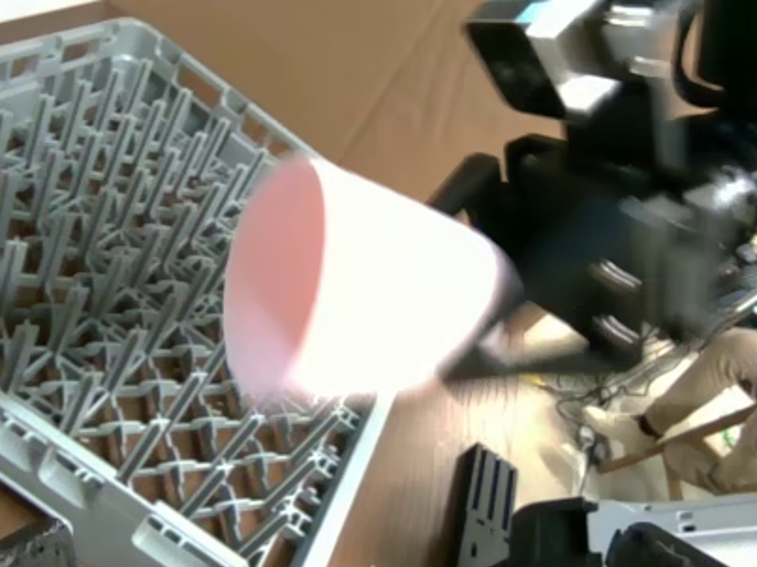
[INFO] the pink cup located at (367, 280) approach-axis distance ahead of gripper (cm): 9.1
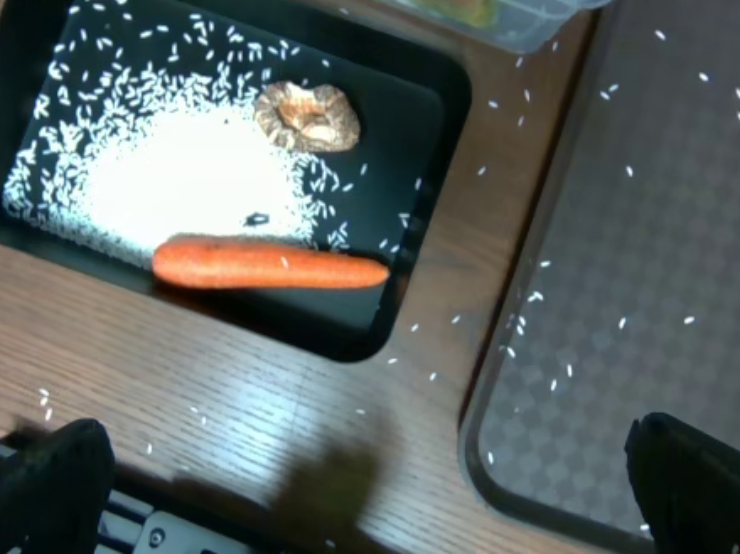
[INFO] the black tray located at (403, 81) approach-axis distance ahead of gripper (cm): 29.1
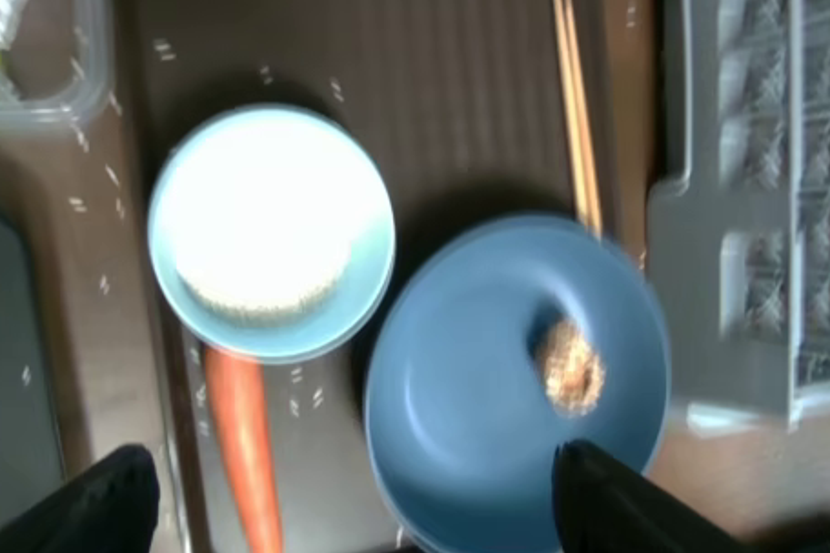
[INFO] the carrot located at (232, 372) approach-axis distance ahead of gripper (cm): 17.5
